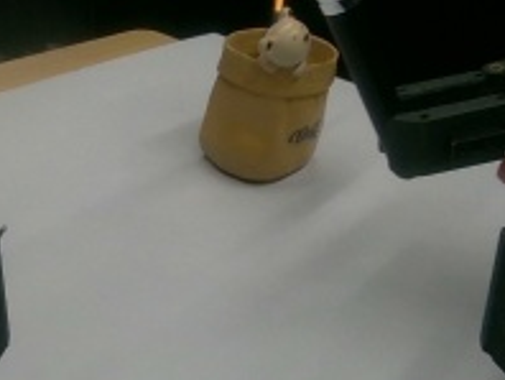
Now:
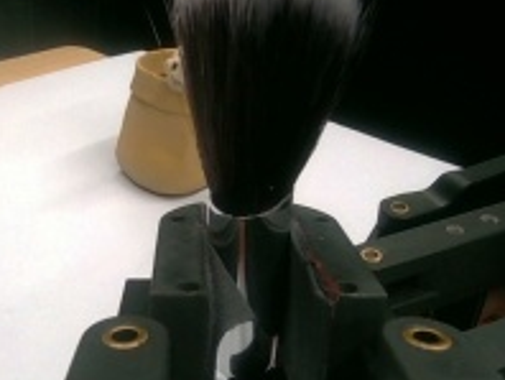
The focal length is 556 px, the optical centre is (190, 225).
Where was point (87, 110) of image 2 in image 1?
[164, 94]
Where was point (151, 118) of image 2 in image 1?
[239, 100]
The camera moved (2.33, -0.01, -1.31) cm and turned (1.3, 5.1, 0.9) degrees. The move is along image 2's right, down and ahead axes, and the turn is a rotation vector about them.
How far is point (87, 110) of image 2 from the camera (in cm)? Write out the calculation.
In image 1: (164, 94)
Lens distortion: small
Corrected for the turn = (164, 94) rotated by (-1.3, -5.1, -0.9) degrees = (112, 107)
Shift in x = 112 - 87 = 25 px
Pixels from centre = 112 - 190 = -78 px
Depth = (focal length × move right - pixels from centre × move ahead) / shift = (556 × 2.33 - (-78) × (-1.31)) / 25 = (1295.48 - 102.18) / 25 = 1193.3 / 25 = 47.7 cm
